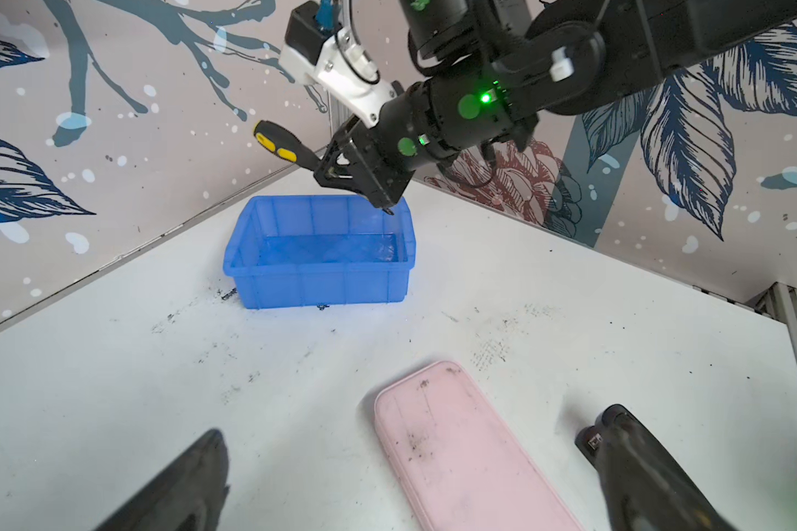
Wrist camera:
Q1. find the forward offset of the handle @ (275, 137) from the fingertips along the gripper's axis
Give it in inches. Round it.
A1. It's 12 in.

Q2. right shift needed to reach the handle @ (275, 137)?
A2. No.

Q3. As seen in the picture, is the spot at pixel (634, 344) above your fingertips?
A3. Yes.

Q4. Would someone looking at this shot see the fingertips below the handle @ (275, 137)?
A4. Yes.

